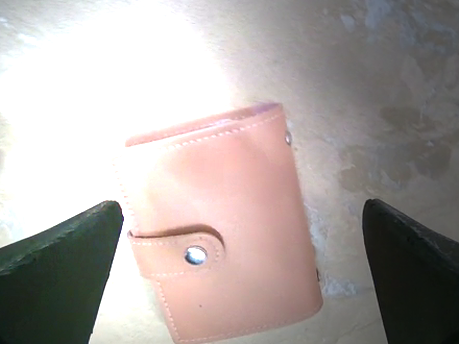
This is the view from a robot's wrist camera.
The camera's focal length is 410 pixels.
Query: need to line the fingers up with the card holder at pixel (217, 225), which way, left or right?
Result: Left
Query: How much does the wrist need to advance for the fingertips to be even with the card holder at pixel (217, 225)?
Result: About 11 mm
